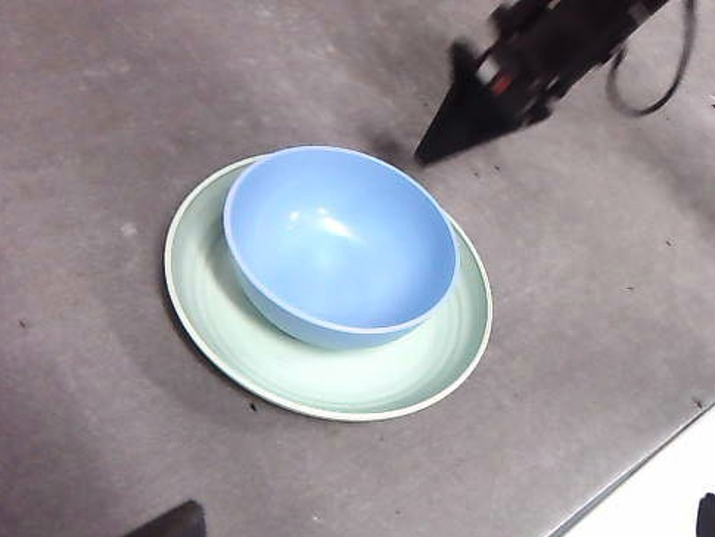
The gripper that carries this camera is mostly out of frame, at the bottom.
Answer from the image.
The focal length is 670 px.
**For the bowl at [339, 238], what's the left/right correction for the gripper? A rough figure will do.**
8 centimetres left, roughly.

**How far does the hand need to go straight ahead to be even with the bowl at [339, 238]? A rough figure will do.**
34 centimetres along the approach axis.

